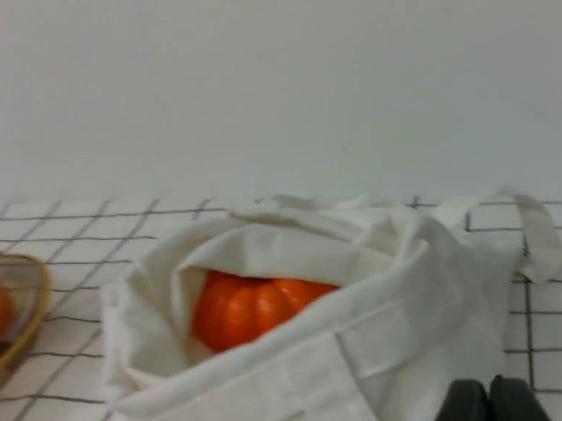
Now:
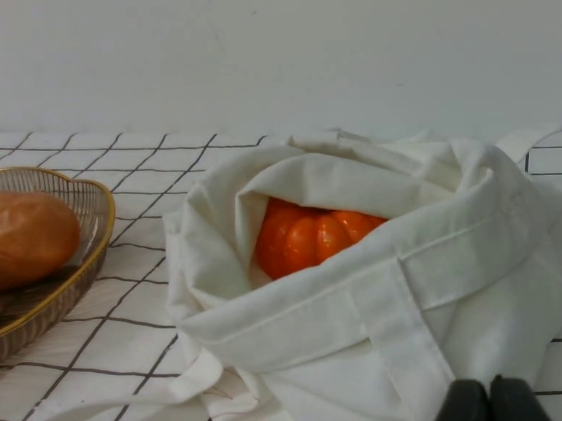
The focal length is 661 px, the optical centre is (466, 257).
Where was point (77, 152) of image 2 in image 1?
[13, 222]
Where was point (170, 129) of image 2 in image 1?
[112, 196]
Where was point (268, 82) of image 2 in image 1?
[209, 147]
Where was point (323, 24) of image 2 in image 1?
[262, 92]
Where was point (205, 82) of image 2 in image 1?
[144, 149]
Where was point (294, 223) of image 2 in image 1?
[233, 294]
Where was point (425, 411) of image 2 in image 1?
out of view
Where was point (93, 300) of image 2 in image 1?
[23, 377]
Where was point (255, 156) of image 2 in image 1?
[194, 231]
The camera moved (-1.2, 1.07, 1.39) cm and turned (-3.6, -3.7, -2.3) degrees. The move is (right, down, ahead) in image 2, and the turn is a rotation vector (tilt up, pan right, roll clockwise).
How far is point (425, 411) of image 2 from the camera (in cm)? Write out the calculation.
In image 1: out of view, so can't triangulate
Depth ~ 27.5 cm
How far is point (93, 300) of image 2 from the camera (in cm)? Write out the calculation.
In image 1: (23, 377)
Lens distortion: small
Corrected for the turn = (23, 377) rotated by (3.6, 3.7, 2.3) degrees = (82, 315)
Disparity in y = 315 - 300 = 15 px
Pixels from centre = 315 - 257 = 58 px
Depth = (focal length * move down - pixels from centre * move ahead) / disparity = (661 * 1.07 - 58 * 1.39) / 15 = (707.27 - 80.62) / 15 = 626.65 / 15 = 41.8 cm
